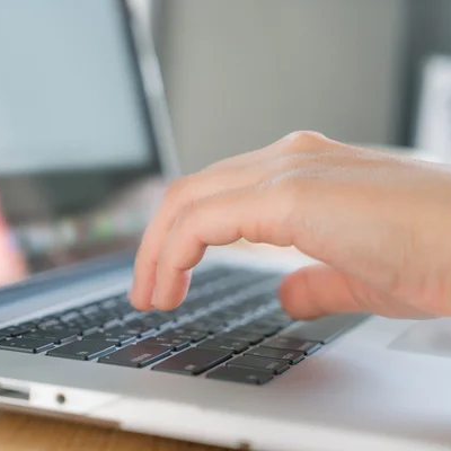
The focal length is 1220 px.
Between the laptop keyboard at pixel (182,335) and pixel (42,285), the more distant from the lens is pixel (42,285).
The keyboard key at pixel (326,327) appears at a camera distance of 17.9 inches.
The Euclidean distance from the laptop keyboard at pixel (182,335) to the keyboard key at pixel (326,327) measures 2.4 inches.
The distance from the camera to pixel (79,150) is 22.3 inches.
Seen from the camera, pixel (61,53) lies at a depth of 22.5 inches.
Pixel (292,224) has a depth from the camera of 15.1 inches.
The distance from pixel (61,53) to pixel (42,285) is 4.9 inches.
